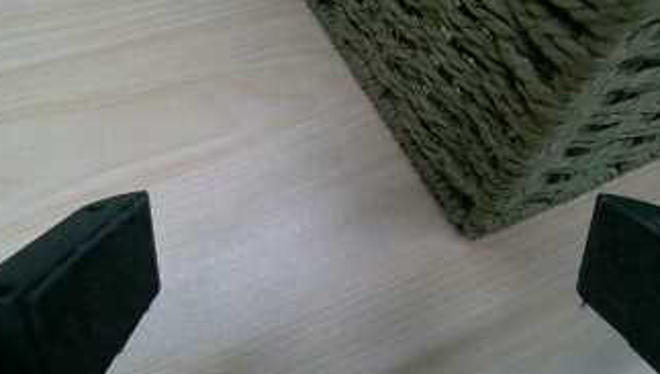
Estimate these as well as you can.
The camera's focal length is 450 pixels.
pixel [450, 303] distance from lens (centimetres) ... 13.6
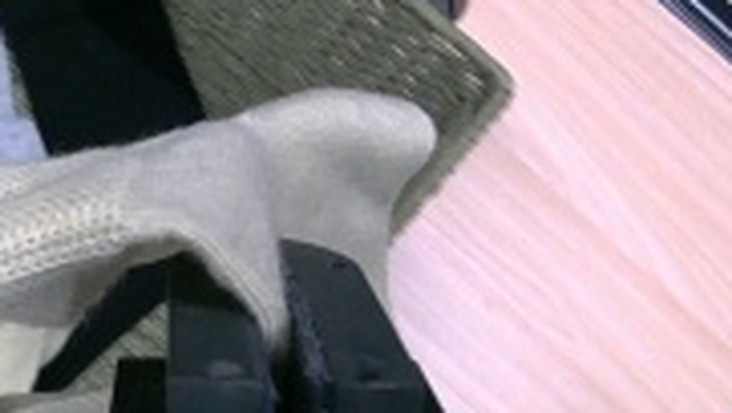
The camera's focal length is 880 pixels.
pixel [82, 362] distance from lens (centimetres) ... 35.8
